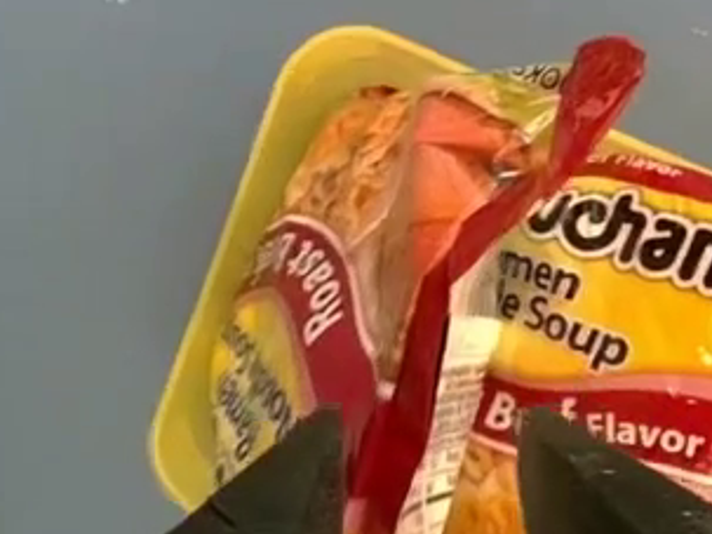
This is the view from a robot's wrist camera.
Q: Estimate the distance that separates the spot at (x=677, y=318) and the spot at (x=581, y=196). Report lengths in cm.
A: 3.3 cm
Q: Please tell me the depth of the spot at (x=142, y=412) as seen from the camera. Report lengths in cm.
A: 26.0 cm
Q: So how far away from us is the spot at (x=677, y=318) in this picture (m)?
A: 0.151 m
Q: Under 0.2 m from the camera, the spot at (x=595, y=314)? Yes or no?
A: yes
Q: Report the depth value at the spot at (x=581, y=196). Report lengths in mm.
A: 164 mm
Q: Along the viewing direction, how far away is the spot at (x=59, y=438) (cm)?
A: 26.5 cm
